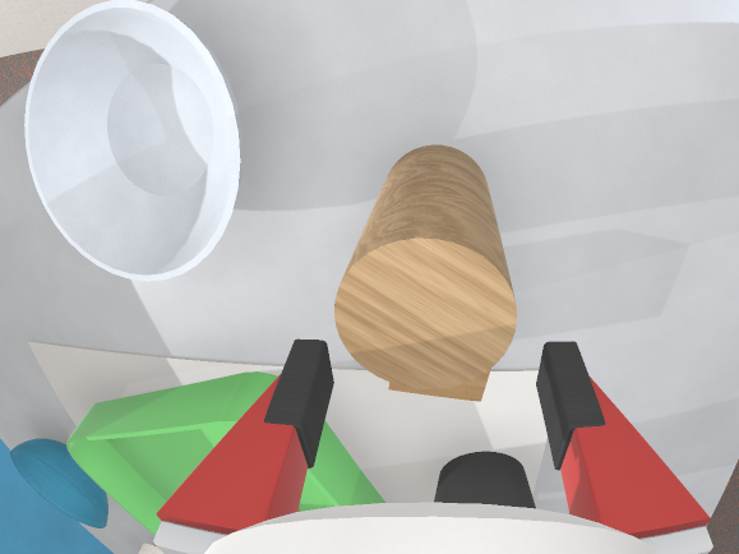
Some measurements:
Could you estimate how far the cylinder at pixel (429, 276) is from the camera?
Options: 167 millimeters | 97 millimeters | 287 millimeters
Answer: 97 millimeters
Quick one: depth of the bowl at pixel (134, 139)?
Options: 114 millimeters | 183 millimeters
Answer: 183 millimeters
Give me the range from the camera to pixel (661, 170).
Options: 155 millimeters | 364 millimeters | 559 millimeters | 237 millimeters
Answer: 155 millimeters
